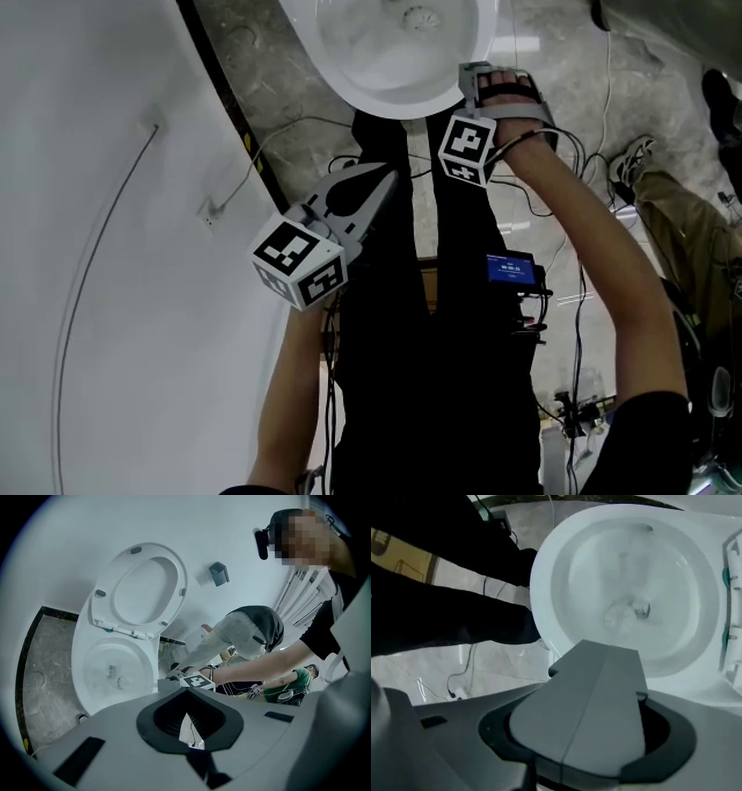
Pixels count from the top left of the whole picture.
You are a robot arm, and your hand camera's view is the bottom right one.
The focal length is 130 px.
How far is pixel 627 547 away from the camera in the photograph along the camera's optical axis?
9.19 inches

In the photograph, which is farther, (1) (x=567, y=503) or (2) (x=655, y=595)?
(1) (x=567, y=503)

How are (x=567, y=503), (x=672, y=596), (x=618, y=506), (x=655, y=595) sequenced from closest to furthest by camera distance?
(x=618, y=506) → (x=672, y=596) → (x=655, y=595) → (x=567, y=503)

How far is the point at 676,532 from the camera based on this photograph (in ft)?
0.463

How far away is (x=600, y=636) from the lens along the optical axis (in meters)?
0.311

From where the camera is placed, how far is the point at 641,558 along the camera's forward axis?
0.815 feet

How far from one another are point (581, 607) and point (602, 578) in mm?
96

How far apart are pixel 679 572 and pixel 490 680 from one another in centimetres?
96.1

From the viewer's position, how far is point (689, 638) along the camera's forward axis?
21.4 cm

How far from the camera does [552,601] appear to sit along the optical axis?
21.0 centimetres

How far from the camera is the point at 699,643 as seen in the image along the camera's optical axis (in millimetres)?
183

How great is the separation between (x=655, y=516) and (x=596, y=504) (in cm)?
61.3

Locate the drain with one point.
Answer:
(628,608)

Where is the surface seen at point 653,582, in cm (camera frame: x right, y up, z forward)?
(27.4, 17.2, 29.1)

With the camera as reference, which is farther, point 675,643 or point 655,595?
point 655,595

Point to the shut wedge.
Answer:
(591,692)

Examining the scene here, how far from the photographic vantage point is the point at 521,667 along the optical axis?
2.322ft

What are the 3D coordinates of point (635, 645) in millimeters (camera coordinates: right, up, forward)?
(194, -12, 297)

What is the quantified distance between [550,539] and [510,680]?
699mm
